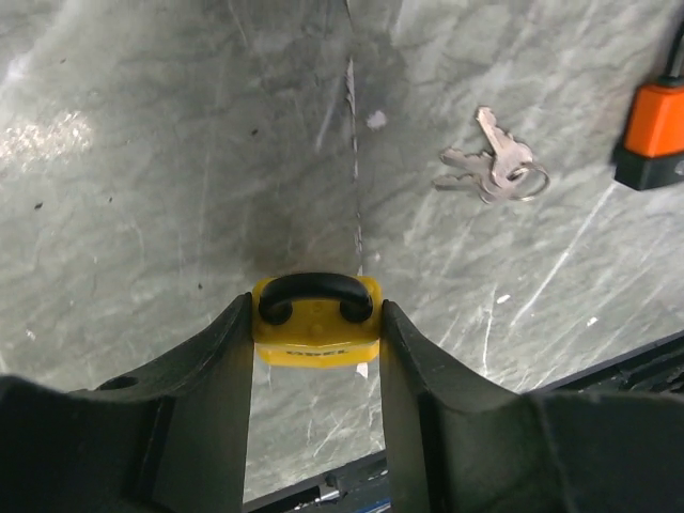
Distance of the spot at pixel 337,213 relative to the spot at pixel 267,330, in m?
0.051 m.

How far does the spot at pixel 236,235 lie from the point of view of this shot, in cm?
15.1 cm.

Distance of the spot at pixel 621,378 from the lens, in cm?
39.2 cm.

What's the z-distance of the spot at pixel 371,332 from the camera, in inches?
5.7 in.

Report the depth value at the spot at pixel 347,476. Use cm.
32.7 cm.

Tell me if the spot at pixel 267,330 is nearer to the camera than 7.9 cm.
Nope.

